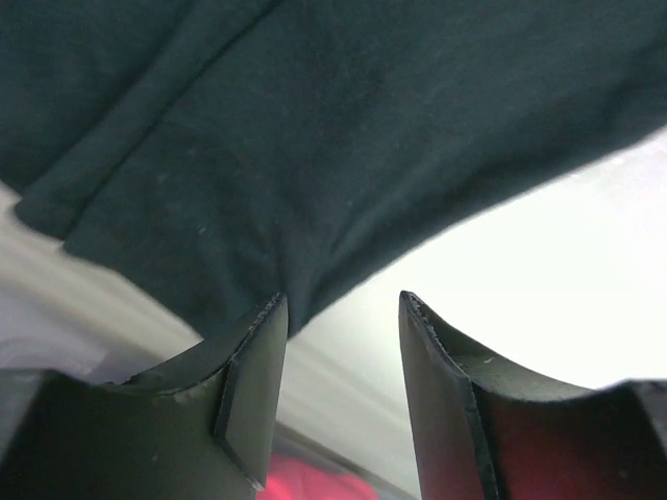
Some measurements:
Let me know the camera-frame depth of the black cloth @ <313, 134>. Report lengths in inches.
6.6 in.
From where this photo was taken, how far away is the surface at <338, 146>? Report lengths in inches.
6.7 in.
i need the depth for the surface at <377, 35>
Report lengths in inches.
5.9 in.
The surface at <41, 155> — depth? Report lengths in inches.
6.7 in.
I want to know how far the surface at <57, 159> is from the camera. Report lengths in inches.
6.7 in.
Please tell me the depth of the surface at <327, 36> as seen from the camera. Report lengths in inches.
5.9 in.
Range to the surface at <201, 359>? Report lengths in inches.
3.4 in.
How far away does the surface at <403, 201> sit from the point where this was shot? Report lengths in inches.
7.3 in.
